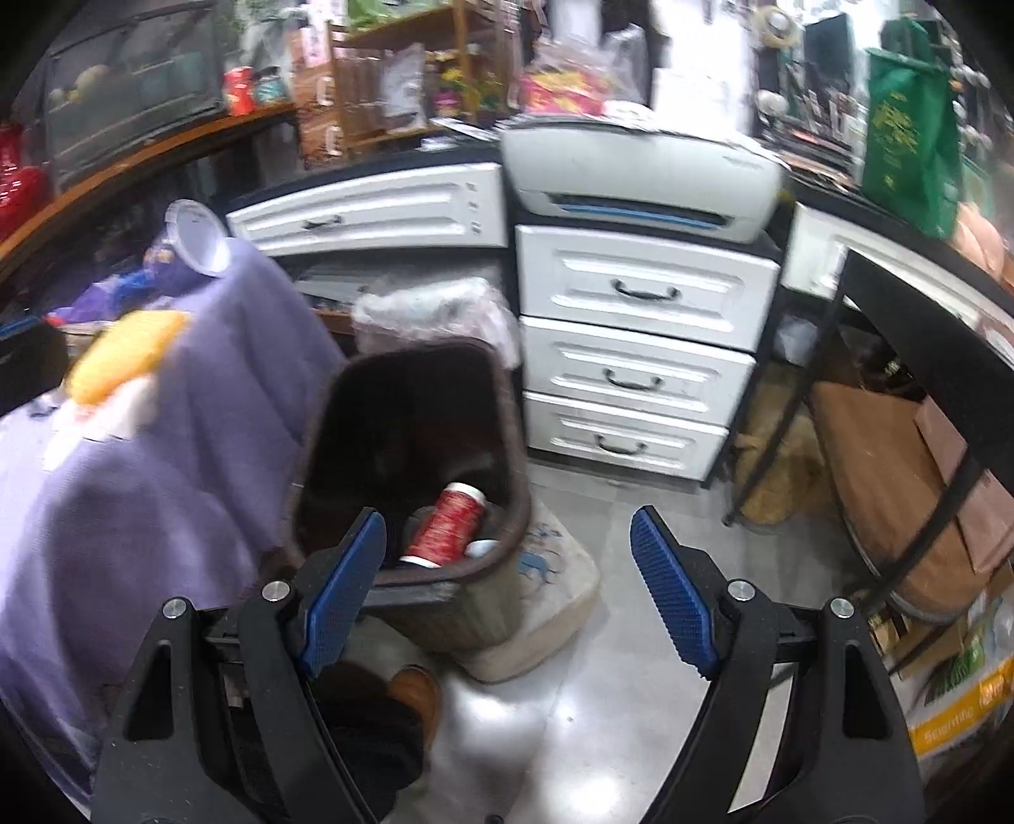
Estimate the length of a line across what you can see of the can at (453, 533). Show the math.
Physical size ≈ 7.0 cm
Opposite edges: (427, 518), (469, 543)
Size in the image = √((469 - 427)² + (543 - 518)²) = 49 px
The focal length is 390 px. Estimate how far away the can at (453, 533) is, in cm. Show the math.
Distance = focal length × physical size / size in the image = 390 × 7.0 / 49 = 55.7 cm
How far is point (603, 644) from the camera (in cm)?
64.3
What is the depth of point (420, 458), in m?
0.571
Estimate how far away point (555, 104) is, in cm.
47.9
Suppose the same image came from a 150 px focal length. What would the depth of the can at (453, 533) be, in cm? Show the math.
Distance = focal length × physical size / size in the image = 150 × 7.0 / 49 = 21.4 cm
